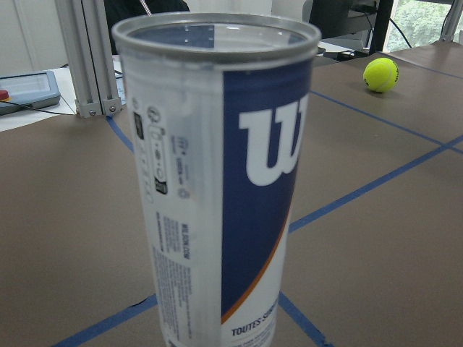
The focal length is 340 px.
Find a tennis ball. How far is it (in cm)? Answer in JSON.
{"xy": [381, 71], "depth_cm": 66.8}
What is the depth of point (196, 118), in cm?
10.7
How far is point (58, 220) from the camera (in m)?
0.35
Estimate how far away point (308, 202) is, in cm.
38.4
